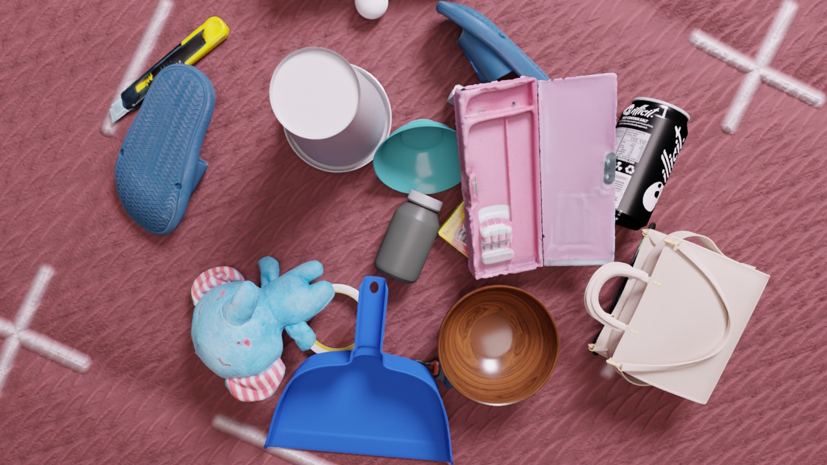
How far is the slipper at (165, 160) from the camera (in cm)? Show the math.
Edges: (204, 73), (132, 219)
Physical size across the line of sight ≈ 19.7 cm
Apparent size = sqrt((204 - 132)^2 + (219 - 73)^2) = 163 px
Focal length ≈ 590 px
Distance = focal length * physical size / apparent size = 590 * 19.7 / 163 = 71.3 cm
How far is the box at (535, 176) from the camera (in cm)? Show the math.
Edges: (531, 77), (531, 270)
Physical size across the line of sight ≈ 22.3 cm
Apparent size = 270 - 77 = 193 px
Distance = focal length * physical size / apparent size = 590 * 22.3 / 193 = 68.2 cm
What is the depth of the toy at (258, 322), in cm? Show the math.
Edges: (263, 257), (262, 400)
Physical size across the line of sight ≈ 17.1 cm
Apparent size = sqrt((263 - 262)^2 + (400 - 257)^2) = 143 px
Distance = focal length * physical size / apparent size = 590 * 17.1 / 143 = 70.6 cm
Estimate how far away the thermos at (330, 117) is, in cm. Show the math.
Edges: (330, 49), (330, 172)
Physical size across the line of sight ≈ 13.2 cm
Apparent size = 172 - 49 = 123 px
Distance = focal length * physical size / apparent size = 590 * 13.2 / 123 = 63.3 cm
